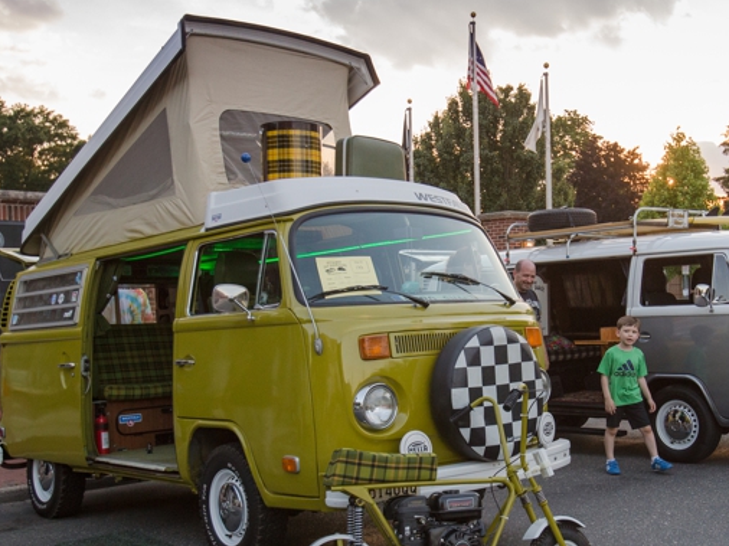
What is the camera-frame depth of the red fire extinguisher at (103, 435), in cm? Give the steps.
Edges: (99, 410), (104, 455)
Actual span parallel to the image plane ≈ 35.0 cm
Span in pixels = √((104 − 99)² + (455 − 410)²) = 45 px
Focal length ≈ 910 px
Distance from the camera = focal length × actual span ÷ span in pixels = 910 × 35.0 ÷ 45 = 707.8 cm
